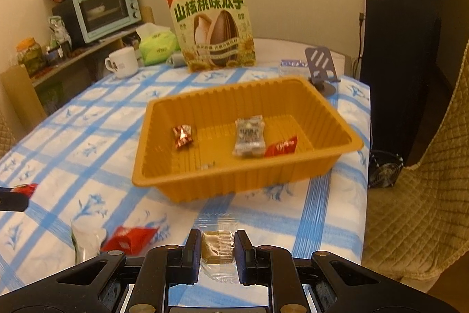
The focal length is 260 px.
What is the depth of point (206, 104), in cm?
43.4
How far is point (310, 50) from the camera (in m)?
0.47
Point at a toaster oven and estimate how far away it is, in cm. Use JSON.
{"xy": [108, 9], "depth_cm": 119.9}
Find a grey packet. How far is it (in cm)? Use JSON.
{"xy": [249, 137], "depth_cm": 37.9}
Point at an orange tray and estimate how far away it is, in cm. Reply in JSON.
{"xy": [339, 122], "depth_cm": 31.4}
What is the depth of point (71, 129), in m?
0.56
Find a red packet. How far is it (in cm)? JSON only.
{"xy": [282, 146], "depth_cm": 33.8}
